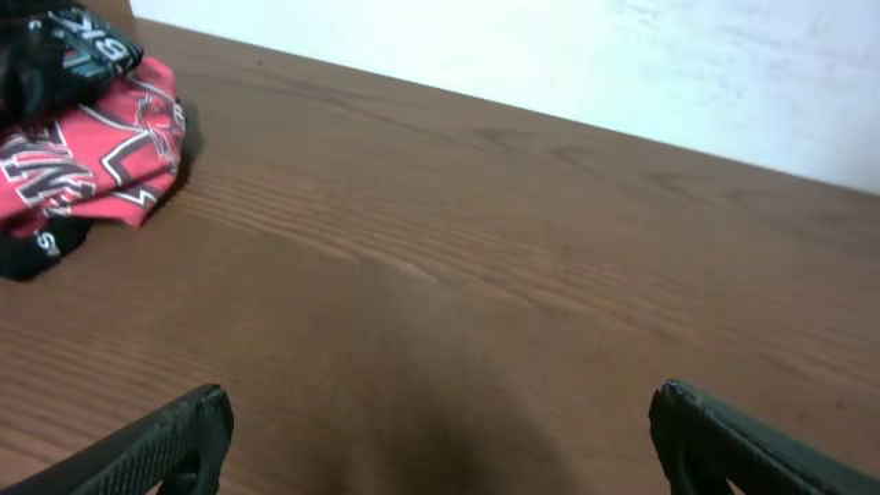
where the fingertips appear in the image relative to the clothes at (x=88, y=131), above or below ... below
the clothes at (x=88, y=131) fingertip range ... 35.4 centimetres
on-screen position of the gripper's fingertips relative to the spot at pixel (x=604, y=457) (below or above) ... above
